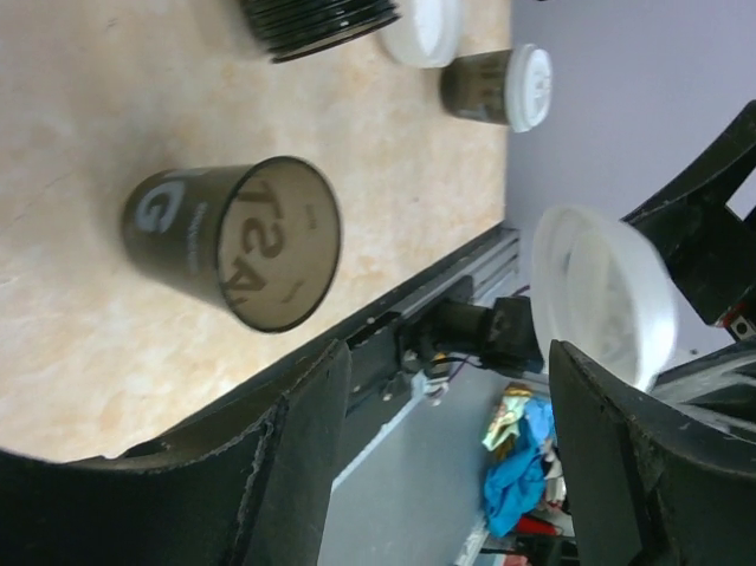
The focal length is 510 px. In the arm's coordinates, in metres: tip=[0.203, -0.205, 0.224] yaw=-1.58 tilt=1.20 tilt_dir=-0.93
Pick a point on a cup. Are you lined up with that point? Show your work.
Cup: pixel (200, 252)
Where the gripper would land if lowered vertically: (43, 269)
Offset right in the image ≈ 0.024 m
Offset up in the image ≈ 0.011 m
Image right, in the arm's axes = (cos(yaw), sin(yaw)) = (cos(-1.58), sin(-1.58)) = (-0.009, -1.000)
Image up, in the arm's axes = (-sin(yaw), cos(yaw)) = (1.000, -0.009)
Move = offset right * image right + offset up * image up = 0.024 * (-0.009, -1.000) + 0.011 * (1.000, -0.009) = (0.011, -0.024) m
New position = tip + move = (0.203, -0.205) + (0.011, -0.024) = (0.214, -0.229) m
Length of the move = sqrt(0.011^2 + (-0.024)^2) = 0.026 m
Lined up (within 0.02 m)? 0.026 >= 0.02, so no
